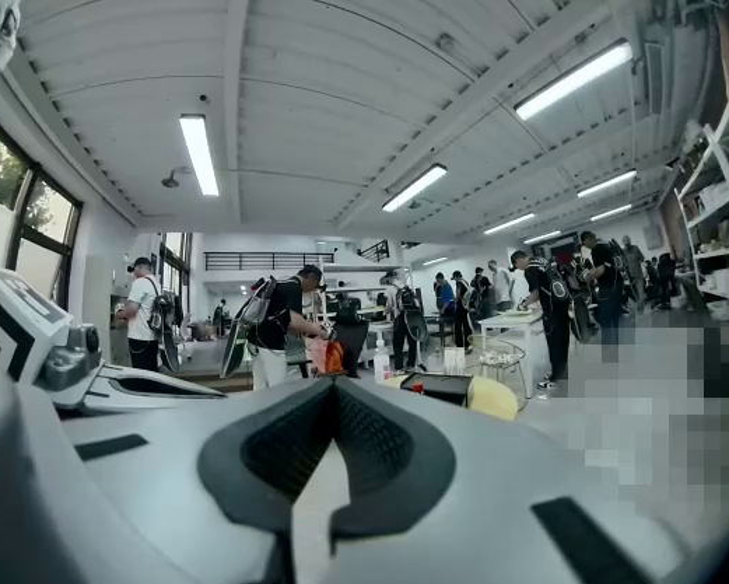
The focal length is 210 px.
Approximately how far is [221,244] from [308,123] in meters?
4.733

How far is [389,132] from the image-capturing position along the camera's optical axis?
1.963 m

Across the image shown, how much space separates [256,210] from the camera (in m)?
3.268

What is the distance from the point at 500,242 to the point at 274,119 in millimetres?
5551

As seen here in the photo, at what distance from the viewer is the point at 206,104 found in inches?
44.43

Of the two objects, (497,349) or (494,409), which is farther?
(497,349)

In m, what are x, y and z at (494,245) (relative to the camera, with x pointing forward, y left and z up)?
(4.972, -3.350, 1.126)

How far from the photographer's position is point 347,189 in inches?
121.23

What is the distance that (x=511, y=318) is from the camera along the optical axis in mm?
2086

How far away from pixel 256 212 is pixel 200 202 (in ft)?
3.202

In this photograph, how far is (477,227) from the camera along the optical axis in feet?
16.389

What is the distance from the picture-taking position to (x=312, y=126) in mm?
1733

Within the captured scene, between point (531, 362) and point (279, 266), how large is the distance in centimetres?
542.7

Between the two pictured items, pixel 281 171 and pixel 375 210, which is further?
pixel 375 210

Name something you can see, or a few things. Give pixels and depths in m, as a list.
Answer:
- box (440, 385): 0.727 m

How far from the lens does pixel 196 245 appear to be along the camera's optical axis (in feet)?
16.465

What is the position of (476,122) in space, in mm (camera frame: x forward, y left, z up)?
(1775, -1266, 1790)

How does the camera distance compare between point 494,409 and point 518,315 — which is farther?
point 518,315
